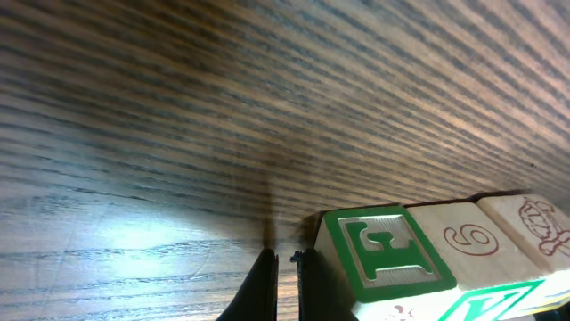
State the distance between the gripper fingertips and the pale yellow block @ x=527, y=217.
Answer: 8.8 centimeters.
